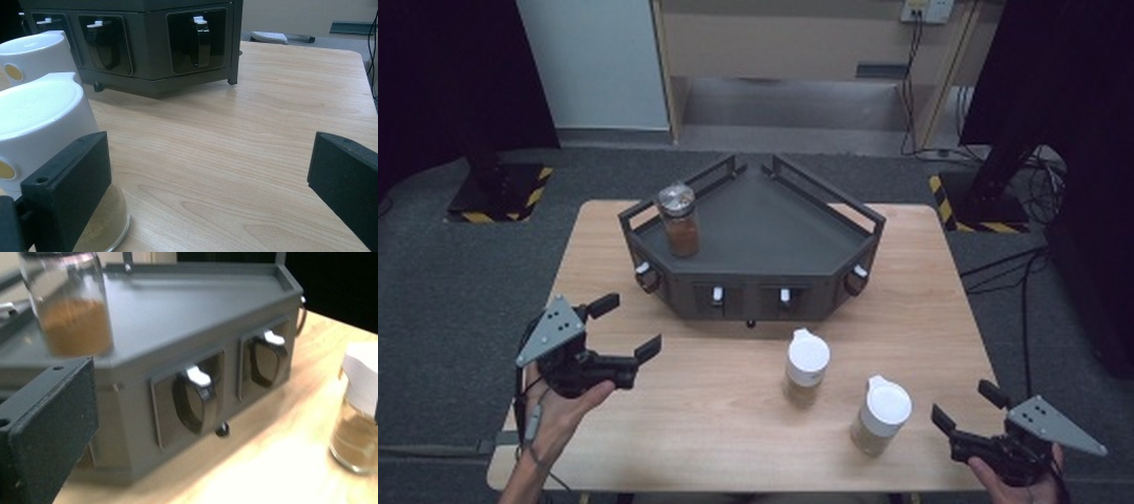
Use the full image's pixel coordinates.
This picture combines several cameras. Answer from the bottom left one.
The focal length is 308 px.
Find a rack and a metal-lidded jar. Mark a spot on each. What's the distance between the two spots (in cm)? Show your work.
Rack: pixel (186, 299), depth ≈ 33.4 cm
Metal-lidded jar: pixel (64, 279), depth ≈ 18.5 cm
Offset across the image ≈ 6.8 cm
Depth offset = 33.4 - 18.5 = 14.9 cm
Straight-line distance = √(offset across the image² + depth offset²) = √(6.8² + 14.9²) = 16.4 cm
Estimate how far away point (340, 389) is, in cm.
37.8
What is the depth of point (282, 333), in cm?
30.1
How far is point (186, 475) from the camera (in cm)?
26.2
